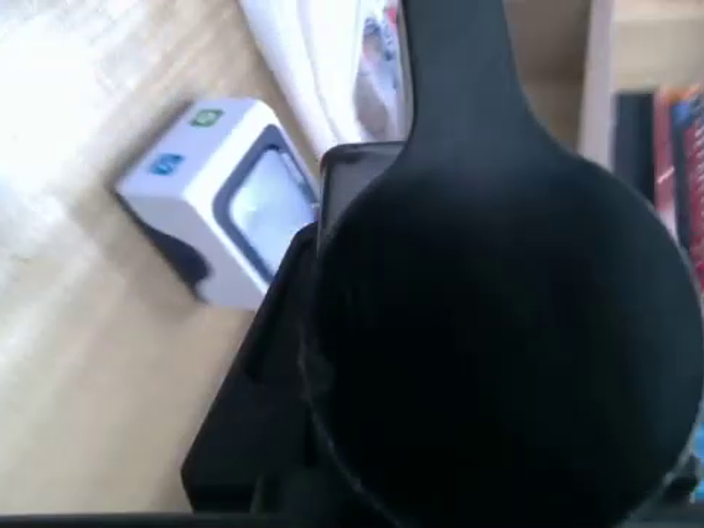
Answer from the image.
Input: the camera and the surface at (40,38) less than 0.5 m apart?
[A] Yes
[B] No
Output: A
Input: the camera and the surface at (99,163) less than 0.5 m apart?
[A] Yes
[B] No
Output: A
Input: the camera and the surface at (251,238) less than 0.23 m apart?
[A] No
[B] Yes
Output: A
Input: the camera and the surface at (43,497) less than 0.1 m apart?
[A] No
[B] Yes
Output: A
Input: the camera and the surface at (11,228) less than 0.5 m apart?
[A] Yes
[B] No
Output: A
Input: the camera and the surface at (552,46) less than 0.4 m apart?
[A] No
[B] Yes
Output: A
